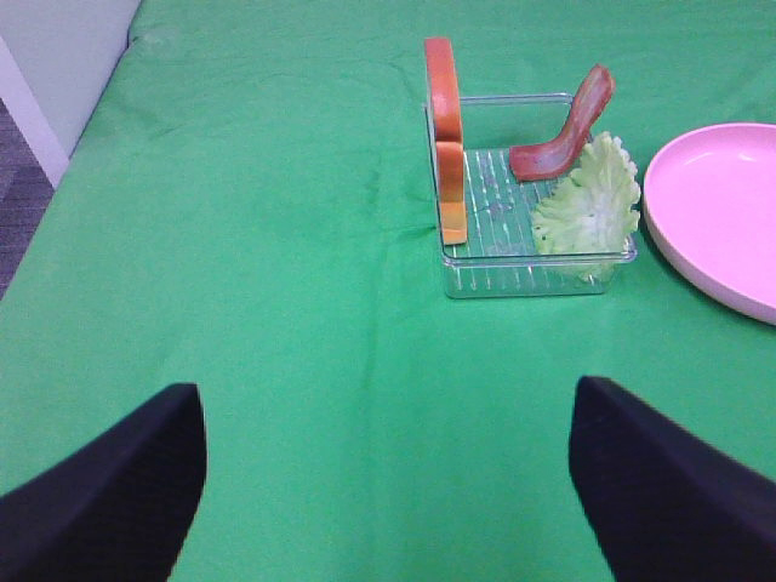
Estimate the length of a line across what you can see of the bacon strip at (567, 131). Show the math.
True size ~ 10.7 cm
Edge pixels: (518, 179), (615, 85)
Size in the image = sqrt((615 - 518)**2 + (179 - 85)**2) = 135 px
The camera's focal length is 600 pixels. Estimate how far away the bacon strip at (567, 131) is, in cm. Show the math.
Depth = focal length * true size / size in the image = 600 * 10.7 / 135 = 47.6 cm
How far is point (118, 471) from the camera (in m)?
0.085
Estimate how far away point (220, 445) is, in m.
0.372
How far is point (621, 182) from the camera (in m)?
0.417
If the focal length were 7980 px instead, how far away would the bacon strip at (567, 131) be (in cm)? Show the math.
Depth = focal length * true size / size in the image = 7980 * 10.7 / 135 = 632.5 cm
